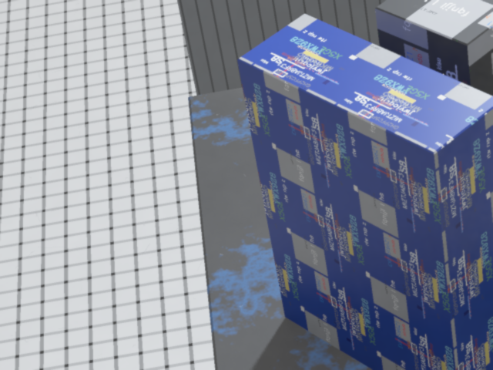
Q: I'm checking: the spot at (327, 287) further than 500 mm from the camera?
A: Yes.
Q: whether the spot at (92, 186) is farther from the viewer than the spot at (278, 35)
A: Yes.
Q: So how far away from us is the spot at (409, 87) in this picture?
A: About 937 mm.
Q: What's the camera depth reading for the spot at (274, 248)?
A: About 1072 mm.
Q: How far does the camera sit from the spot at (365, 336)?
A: About 1047 mm.
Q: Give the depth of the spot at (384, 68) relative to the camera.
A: About 954 mm.
